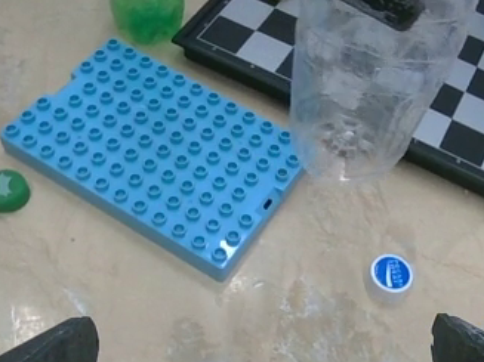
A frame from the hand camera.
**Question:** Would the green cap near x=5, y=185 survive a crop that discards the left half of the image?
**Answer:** No.

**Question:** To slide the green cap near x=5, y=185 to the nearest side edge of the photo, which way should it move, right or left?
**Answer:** Left.

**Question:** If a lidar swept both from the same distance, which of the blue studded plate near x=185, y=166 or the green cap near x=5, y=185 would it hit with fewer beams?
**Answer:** The green cap.

